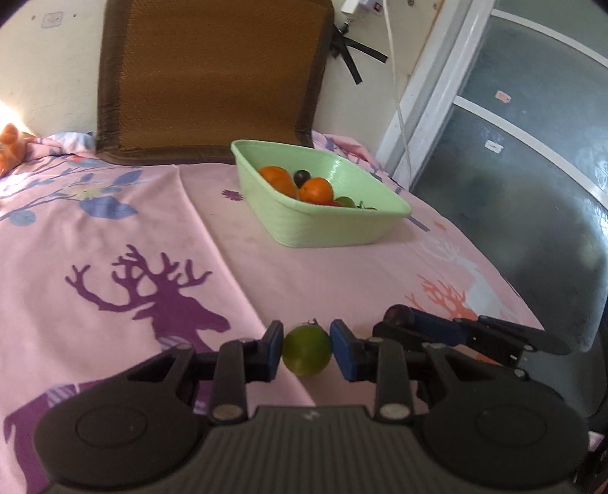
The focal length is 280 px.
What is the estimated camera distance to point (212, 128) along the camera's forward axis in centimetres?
40.9

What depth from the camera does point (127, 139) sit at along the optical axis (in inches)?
13.21

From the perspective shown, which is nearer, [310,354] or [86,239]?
[310,354]

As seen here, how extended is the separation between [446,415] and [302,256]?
0.689ft

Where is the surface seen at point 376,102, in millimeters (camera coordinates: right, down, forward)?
(153, -375, 581)

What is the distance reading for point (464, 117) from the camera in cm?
50.5

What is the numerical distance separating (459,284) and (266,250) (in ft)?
0.802

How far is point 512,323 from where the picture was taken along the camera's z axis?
0.173 m

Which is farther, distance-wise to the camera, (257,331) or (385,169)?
(385,169)

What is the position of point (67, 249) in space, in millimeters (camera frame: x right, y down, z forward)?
(-190, -10, 160)

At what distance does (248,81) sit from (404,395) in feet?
1.571

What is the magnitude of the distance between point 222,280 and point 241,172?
0.141 meters

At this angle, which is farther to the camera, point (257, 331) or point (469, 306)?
point (469, 306)

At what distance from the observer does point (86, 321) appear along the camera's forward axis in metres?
0.130

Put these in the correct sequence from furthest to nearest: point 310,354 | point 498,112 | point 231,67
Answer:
point 498,112 → point 231,67 → point 310,354

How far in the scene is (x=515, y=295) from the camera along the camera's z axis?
0.380m

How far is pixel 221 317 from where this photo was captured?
17.4 centimetres

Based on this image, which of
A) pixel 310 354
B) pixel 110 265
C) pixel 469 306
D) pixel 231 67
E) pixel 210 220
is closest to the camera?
pixel 310 354

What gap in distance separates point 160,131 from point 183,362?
41.6 cm

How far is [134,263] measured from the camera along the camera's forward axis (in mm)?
179

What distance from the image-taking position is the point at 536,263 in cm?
44.4

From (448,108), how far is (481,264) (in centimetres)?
37.5

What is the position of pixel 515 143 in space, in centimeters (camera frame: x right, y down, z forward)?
(41.4, -24.1, 42.9)
